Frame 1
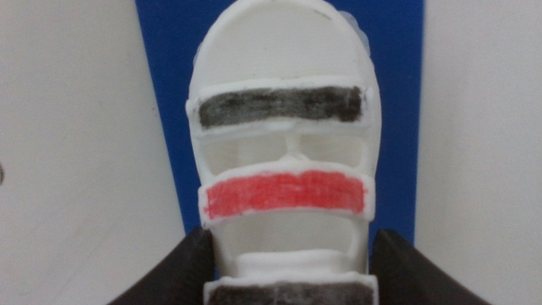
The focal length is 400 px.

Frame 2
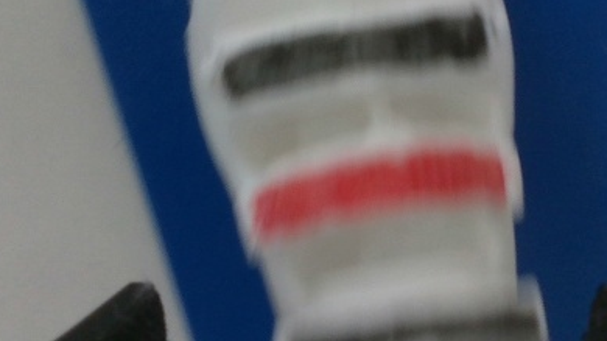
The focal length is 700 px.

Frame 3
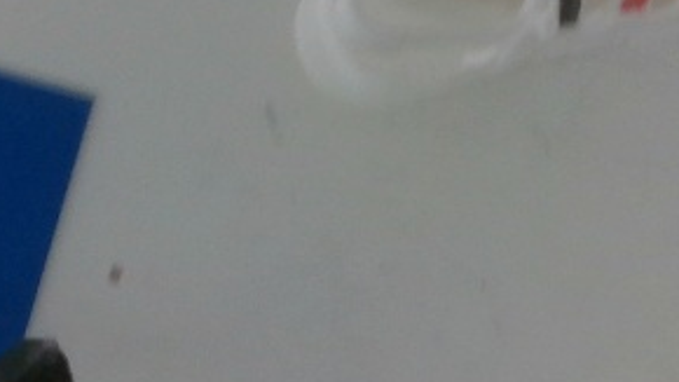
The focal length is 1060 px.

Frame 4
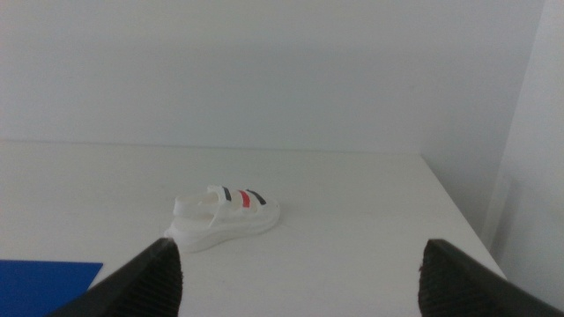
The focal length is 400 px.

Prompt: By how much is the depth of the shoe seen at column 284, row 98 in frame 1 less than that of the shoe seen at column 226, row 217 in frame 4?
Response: 0.330 m

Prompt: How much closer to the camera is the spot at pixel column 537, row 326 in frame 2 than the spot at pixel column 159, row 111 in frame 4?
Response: 0.494 m

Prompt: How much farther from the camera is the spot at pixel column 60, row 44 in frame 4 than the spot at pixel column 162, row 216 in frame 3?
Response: 0.307 m

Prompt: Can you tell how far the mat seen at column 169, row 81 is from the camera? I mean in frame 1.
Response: 0.144 m

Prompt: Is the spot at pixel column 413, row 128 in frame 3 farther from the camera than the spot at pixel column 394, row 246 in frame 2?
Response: yep

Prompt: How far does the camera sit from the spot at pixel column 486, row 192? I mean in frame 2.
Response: 0.117 m

